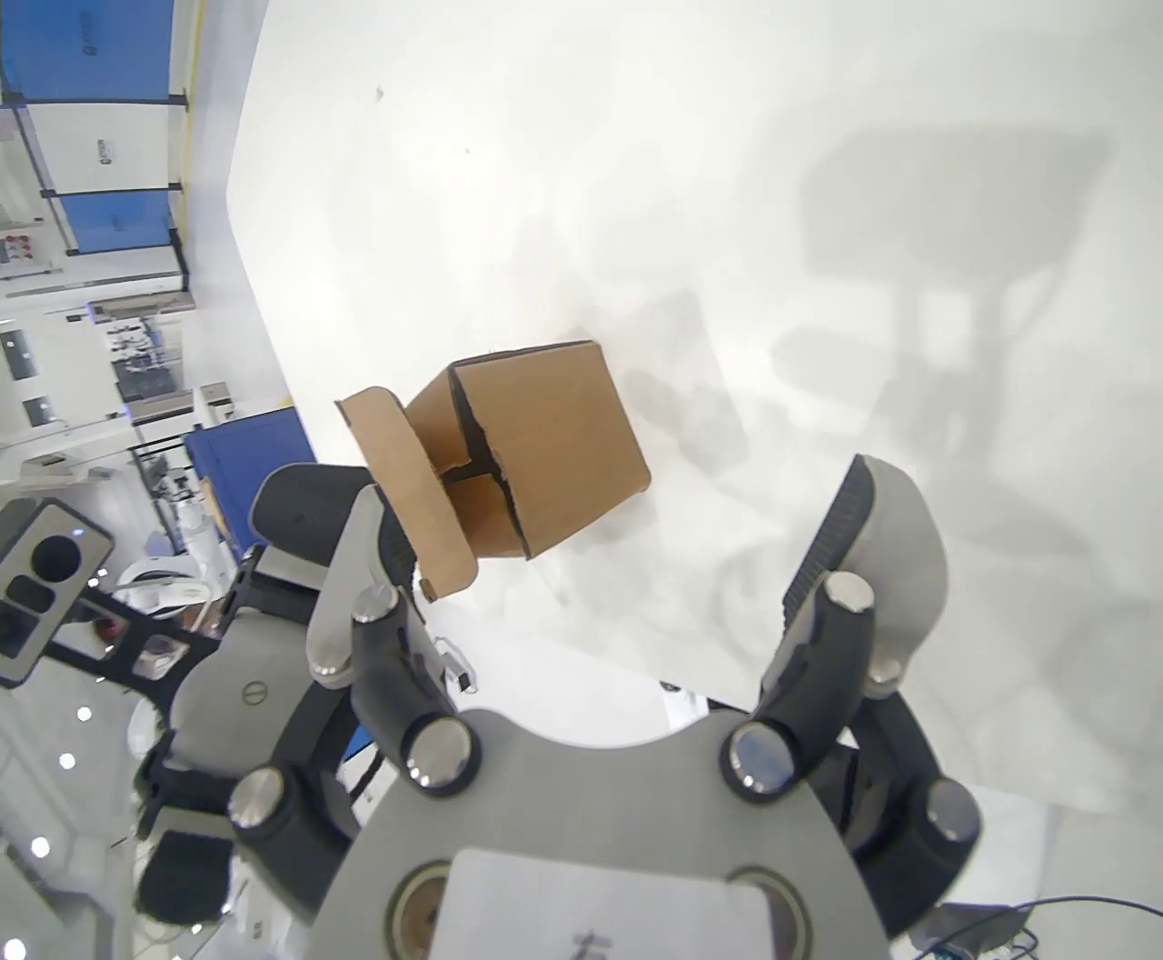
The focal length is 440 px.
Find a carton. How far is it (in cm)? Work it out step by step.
Location: (545, 435)
Opposite edges: (461, 361), (547, 549)
Size in pixels = sqrt((547 - 461)^2 + (549 - 361)^2) = 207 px
Physical size ≈ 7.8 cm
Distance from the camera = focal length * physical size / size in pixels = 440 * 7.8 / 207 = 16.6 cm
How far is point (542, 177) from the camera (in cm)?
20.8
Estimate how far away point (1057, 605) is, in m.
0.130
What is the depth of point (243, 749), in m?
0.149
